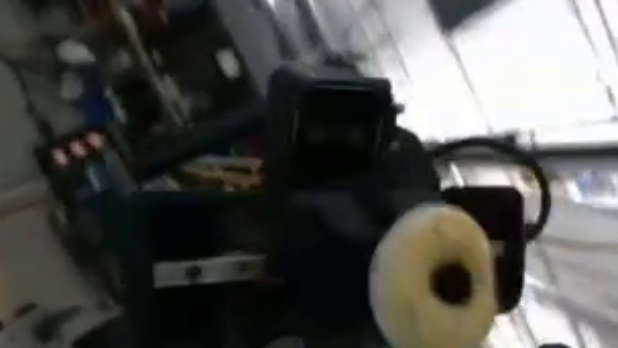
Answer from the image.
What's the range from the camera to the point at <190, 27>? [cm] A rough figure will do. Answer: about 398 centimeters
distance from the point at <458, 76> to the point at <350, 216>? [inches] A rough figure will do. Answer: about 156 inches
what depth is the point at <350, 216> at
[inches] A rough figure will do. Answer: about 10 inches
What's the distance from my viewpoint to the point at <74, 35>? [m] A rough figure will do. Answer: about 3.98 meters
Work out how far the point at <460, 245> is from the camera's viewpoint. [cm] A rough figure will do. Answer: about 19 centimeters
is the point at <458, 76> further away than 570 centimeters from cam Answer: no
